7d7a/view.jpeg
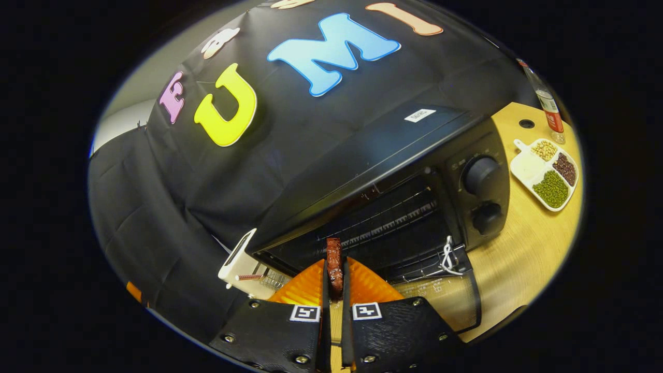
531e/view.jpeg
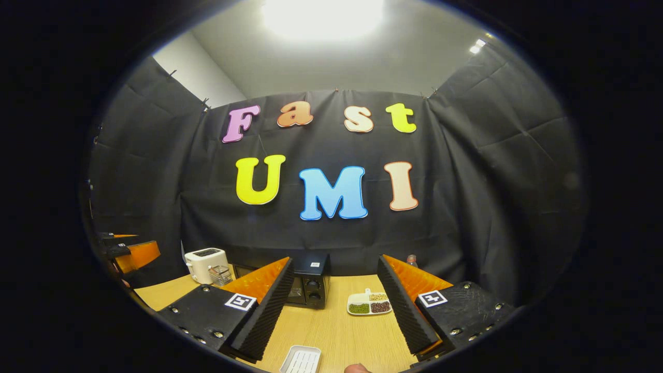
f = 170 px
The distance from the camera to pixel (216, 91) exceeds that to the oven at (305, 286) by 1131 millimetres.
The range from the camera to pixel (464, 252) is 660 millimetres.
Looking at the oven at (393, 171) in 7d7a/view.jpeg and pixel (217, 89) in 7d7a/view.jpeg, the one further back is pixel (217, 89) in 7d7a/view.jpeg.
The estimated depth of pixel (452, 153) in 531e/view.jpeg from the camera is 799 millimetres.
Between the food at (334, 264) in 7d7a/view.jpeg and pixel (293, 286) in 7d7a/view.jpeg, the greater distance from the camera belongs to the food at (334, 264) in 7d7a/view.jpeg.
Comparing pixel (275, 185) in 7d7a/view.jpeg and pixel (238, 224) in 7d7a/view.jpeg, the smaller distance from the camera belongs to pixel (275, 185) in 7d7a/view.jpeg.
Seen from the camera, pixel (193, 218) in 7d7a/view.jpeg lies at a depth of 666 millimetres.
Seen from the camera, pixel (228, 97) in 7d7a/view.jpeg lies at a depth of 402 millimetres.
